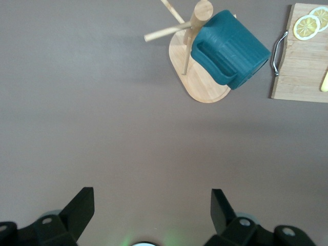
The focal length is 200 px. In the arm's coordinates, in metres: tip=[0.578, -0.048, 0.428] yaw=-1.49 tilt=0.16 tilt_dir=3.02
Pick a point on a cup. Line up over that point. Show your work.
Cup: at (233, 48)
Going straight down, the gripper lands at: (166, 110)
Gap right in the image ~ 0.105 m
Gap up in the image ~ 0.135 m
Image right, in the arm's axes = (cos(yaw), sin(yaw)) = (cos(-1.49), sin(-1.49)) = (0.081, -0.997)
Image up, in the arm's axes = (-sin(yaw), cos(yaw)) = (0.997, 0.081)
Move = gap right * image right + gap up * image up = 0.105 * (0.081, -0.997) + 0.135 * (0.997, 0.081) = (0.143, -0.094) m
New position = tip + move = (0.578, -0.048) + (0.143, -0.094) = (0.721, -0.142) m
Distance to move = sqrt(0.143**2 + (-0.094)**2) = 0.171 m
Lined up before the move (within 0.02 m)? 0.171 >= 0.02, so no
